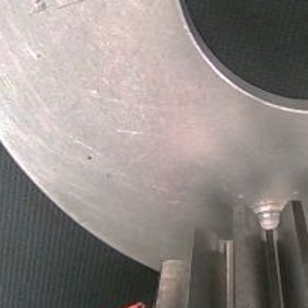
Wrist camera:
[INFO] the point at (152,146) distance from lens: 4.5 in
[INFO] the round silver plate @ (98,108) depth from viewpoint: 4.5 in
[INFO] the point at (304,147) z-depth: 4.4 in
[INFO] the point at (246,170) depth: 4.5 in
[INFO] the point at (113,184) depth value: 4.7 in
